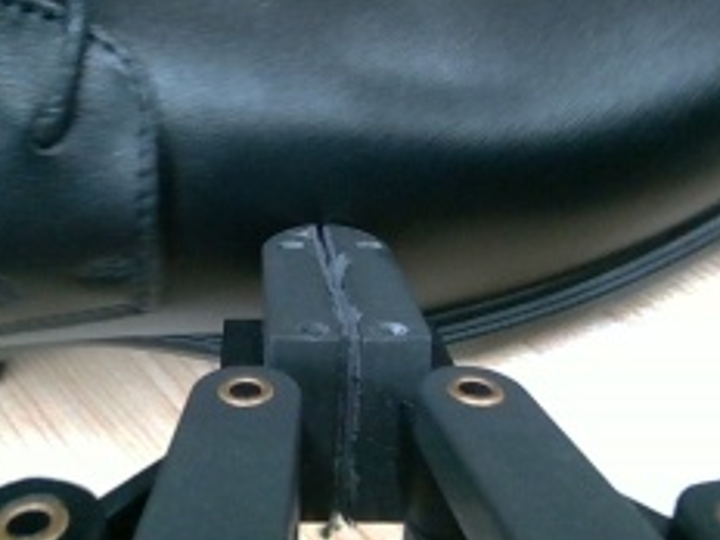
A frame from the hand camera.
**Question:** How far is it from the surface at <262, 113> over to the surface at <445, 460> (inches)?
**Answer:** 2 inches.

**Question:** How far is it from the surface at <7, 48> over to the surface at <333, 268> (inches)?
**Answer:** 2 inches.

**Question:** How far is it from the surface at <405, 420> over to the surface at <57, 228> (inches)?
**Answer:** 2 inches.

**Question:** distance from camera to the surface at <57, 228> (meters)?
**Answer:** 0.09 meters.

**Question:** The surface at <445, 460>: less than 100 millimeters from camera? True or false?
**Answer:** True.

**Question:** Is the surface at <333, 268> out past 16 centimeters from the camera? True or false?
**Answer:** False.

